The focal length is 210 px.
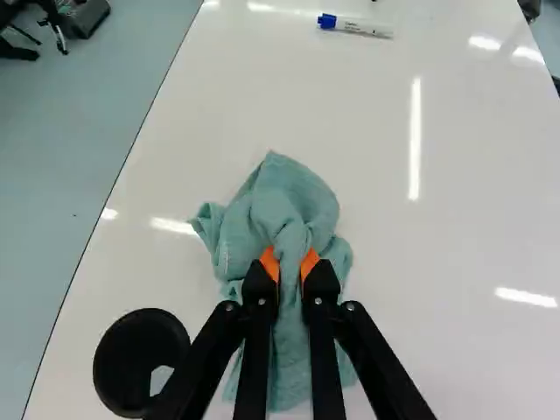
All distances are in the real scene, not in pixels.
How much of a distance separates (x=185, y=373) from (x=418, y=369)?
0.672 ft

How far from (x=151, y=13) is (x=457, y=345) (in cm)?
243.7

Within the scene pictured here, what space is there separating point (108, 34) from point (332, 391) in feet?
7.742

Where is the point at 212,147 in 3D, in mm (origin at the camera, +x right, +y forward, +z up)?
(-94, 262, 91)

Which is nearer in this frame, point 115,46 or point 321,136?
point 321,136

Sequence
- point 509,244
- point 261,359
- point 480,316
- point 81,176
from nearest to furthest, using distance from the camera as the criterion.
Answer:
point 261,359 → point 480,316 → point 509,244 → point 81,176

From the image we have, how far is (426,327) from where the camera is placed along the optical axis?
0.200 meters

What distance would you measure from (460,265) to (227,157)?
290 millimetres

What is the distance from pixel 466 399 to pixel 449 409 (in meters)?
0.019

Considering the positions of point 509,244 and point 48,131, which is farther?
point 48,131

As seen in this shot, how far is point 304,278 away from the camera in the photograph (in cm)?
12.7

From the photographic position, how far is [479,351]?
0.194 metres

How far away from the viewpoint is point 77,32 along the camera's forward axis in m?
1.394

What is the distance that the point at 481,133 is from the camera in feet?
0.902

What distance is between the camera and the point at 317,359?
95 mm

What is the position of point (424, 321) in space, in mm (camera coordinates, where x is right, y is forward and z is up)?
(134, 202, -100)

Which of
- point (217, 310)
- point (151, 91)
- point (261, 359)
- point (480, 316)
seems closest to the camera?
point (261, 359)

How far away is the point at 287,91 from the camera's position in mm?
293

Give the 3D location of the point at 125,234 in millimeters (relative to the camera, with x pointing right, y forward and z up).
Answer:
(-175, 226, -17)

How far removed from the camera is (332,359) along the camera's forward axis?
0.098 meters

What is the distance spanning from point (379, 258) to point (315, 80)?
0.863 ft

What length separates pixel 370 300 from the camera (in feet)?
0.681
